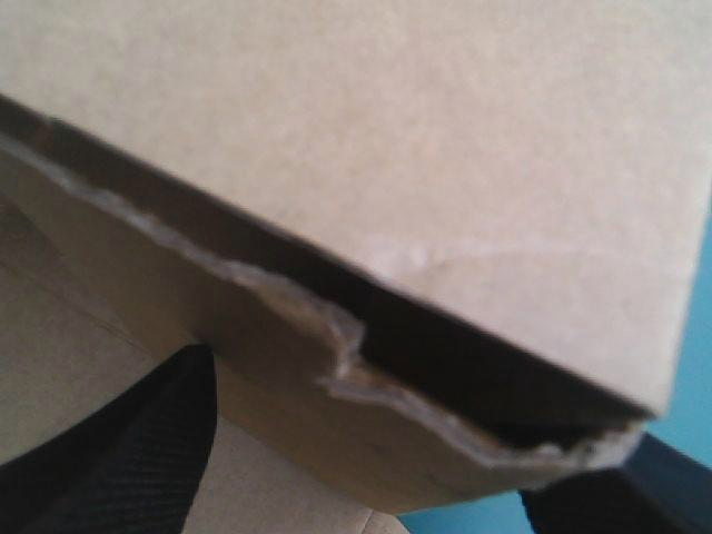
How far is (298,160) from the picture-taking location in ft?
0.211

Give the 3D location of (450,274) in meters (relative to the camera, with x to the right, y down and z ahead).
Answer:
(0.010, 0.004, 0.060)

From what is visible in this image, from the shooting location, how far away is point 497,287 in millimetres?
60

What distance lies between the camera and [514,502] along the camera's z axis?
22.4cm

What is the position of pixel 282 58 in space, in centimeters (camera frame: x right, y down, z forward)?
(-0.9, -2.3, 6.9)

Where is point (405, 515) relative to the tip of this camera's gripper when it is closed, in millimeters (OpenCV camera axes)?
(19, 78, 100)

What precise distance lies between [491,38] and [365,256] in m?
0.034

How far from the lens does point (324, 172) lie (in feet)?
0.210

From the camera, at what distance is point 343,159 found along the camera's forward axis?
2.54 inches

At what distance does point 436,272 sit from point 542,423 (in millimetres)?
26

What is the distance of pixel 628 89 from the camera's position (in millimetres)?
70

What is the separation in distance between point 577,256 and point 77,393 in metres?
0.232

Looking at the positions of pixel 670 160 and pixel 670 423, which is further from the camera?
pixel 670 423

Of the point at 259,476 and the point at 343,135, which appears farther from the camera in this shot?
the point at 259,476

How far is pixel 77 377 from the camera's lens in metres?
0.237

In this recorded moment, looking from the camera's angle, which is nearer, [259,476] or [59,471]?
[59,471]

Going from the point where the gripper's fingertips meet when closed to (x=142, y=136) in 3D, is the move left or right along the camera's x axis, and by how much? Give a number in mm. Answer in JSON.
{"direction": "left", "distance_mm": 26}

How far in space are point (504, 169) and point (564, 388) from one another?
26 millimetres

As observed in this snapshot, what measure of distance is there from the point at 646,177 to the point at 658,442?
4.2 centimetres

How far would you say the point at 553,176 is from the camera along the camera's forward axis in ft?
0.214

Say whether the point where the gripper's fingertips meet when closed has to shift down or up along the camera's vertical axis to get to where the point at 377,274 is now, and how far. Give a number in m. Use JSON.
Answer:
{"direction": "up", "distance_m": 0.029}

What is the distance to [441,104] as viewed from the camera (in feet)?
0.223

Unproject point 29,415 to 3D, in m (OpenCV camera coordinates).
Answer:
(-0.136, 0.073, 0.231)

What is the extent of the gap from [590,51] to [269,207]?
46 millimetres

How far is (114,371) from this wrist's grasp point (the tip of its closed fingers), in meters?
0.158
